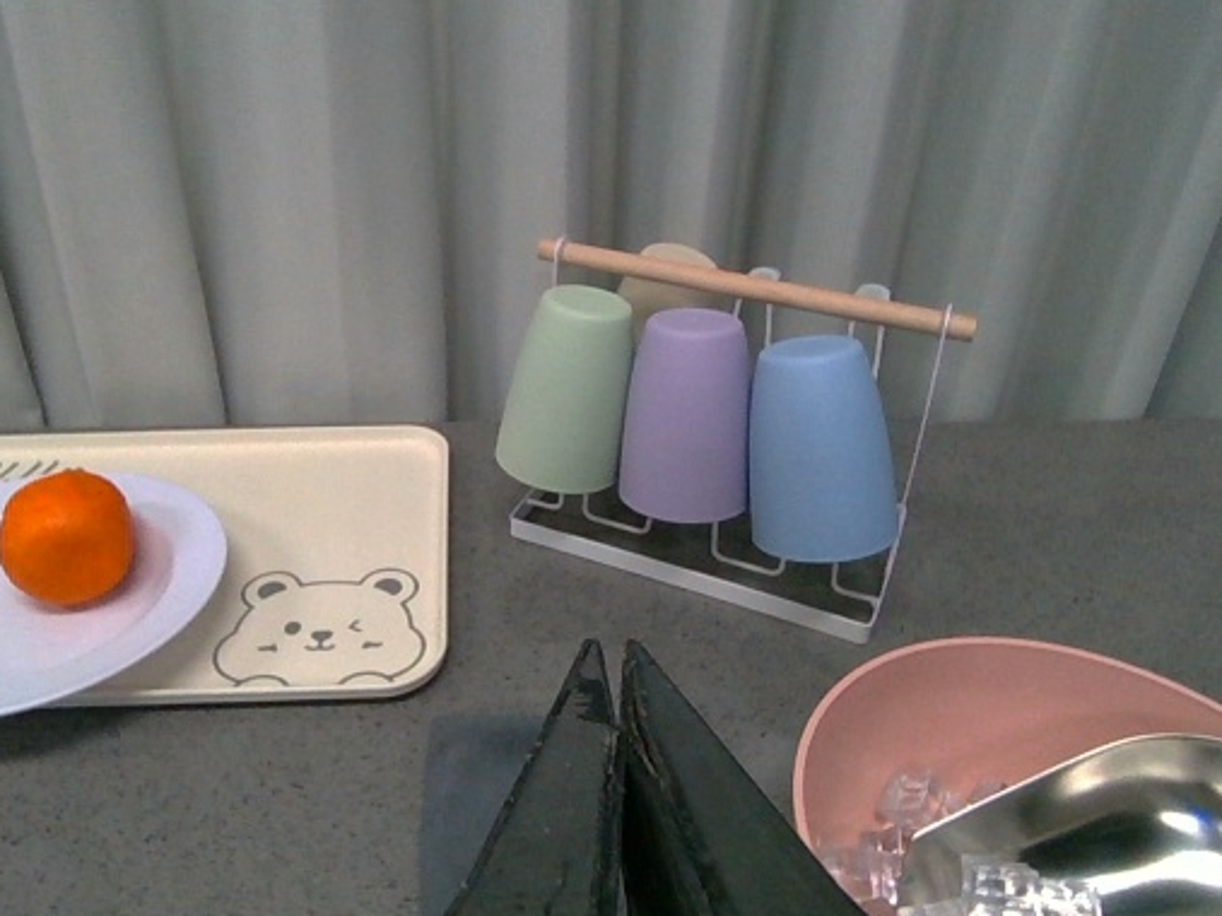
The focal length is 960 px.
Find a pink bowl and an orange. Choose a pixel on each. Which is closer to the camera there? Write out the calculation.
Pink bowl: pixel (974, 712), depth ≈ 41.1 cm
Orange: pixel (63, 533), depth ≈ 52.7 cm
Depths: 41.1 < 52.7
Answer: pink bowl
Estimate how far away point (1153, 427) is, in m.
0.77
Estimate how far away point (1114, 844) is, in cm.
34.7
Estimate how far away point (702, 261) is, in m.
0.62
